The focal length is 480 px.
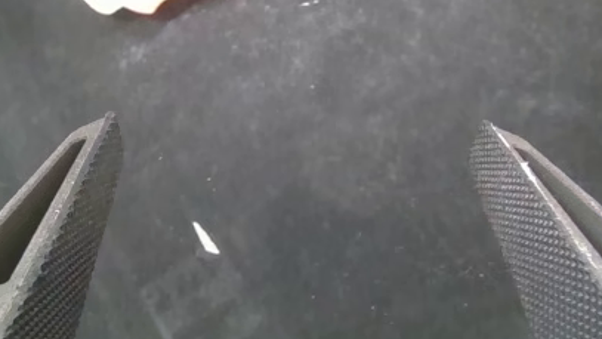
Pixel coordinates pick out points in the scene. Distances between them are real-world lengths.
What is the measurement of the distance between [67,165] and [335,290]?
150 mm

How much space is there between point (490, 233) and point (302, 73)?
12.6 centimetres

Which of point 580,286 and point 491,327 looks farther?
point 491,327

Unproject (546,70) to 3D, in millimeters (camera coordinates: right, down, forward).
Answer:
(120, -49, 244)

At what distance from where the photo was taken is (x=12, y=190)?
0.282 metres

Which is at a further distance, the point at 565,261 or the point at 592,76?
the point at 592,76

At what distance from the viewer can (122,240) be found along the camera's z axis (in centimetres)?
25.9

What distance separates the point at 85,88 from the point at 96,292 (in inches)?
5.07

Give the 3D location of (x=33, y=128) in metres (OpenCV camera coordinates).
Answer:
(-0.172, -0.026, 0.293)

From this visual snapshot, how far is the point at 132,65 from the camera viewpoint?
294mm

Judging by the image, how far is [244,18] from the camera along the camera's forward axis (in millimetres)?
289

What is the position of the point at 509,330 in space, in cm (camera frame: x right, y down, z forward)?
(8.7, 6.8, 21.1)

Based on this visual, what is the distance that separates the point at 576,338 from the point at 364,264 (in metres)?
0.146

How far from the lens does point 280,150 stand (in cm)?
25.7

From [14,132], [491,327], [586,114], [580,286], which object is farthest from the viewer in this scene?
[14,132]

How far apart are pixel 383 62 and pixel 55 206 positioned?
0.658 feet

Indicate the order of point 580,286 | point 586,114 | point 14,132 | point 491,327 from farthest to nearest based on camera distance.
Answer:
point 14,132 > point 586,114 > point 491,327 > point 580,286

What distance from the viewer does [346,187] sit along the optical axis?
0.801 feet

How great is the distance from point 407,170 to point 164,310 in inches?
5.56

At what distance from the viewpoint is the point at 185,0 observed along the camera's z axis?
303 millimetres

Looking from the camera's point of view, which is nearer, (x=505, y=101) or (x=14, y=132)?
(x=505, y=101)

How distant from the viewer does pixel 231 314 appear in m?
0.236

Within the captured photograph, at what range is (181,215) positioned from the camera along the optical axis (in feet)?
0.843
